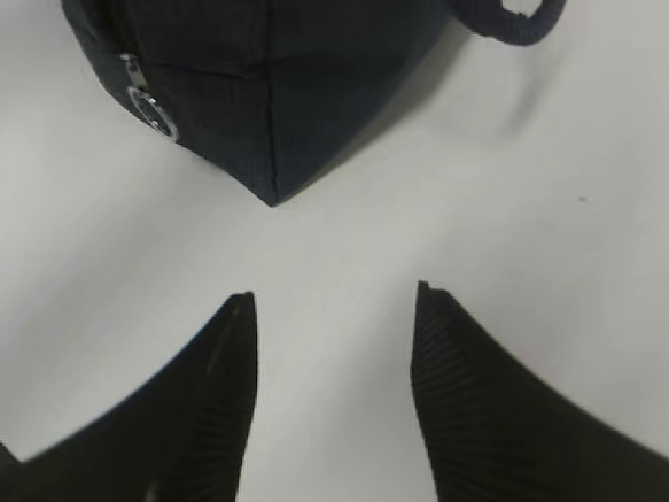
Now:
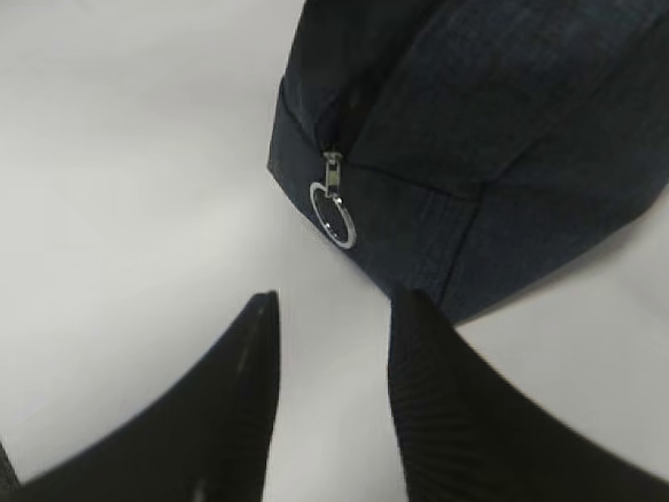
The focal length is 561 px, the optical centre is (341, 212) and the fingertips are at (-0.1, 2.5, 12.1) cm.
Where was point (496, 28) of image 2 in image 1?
out of view
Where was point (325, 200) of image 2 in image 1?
[142, 101]
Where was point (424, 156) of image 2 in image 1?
[201, 49]
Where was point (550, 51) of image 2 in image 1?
out of view
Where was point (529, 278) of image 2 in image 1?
[345, 136]
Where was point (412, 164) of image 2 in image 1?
[196, 57]
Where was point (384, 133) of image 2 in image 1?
[152, 31]
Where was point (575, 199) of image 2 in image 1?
[344, 59]
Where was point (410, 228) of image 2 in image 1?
[222, 113]
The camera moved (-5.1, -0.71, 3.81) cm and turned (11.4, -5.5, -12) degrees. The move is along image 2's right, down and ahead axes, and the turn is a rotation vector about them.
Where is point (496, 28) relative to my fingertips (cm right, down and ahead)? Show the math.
Match in image 1: out of view, so can't triangulate
Estimated depth: about 15.0 cm
Right of the camera = (x - centre x) * depth / focal length = (496 - 341) * 15.0 / 561 = 4.1 cm
Down from the camera = (y - centre y) * depth / focal length = (28 - 212) * 15.0 / 561 = -4.9 cm
From the fingertips = (right, down, depth) - fingertips = (4.1, -4.9, 15.0) - (-0.1, 2.5, 12.1) = (4.2, -7.4, 2.9) cm
Would the fingertips close on that exact spot? no
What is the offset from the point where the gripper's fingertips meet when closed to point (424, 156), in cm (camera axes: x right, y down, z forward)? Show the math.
Match in image 1: (201, 49)
Lens distortion: small
With the camera's turn undone = (201, 49) rotated by (-11.4, 5.5, 12) degrees = (285, 147)
Disparity in x = 285 - 424 = -139 px
Pixels from centre = 285 - 341 = -56 px
Depth = (focal length * move right - pixels from centre * move ahead) / disparity = (561 * (-5.1) - (-56) * 3.81) / (-139) = (-2861.1 - (-213.36)) / (-139) = -2647.74 / (-139) = 19.0 cm
Right of the camera = (x - centre x) * depth / focal length = (424 - 341) * 19.0 / 561 = 2.8 cm
Down from the camera = (y - centre y) * depth / focal length = (156 - 212) * 19.0 / 561 = -1.9 cm
From the fingertips = (right, down, depth) - fingertips = (2.8, -1.9, 19.0) - (-0.1, 2.5, 12.1) = (2.9, -4.4, 6.9) cm
Would the fingertips close on that exact spot? no
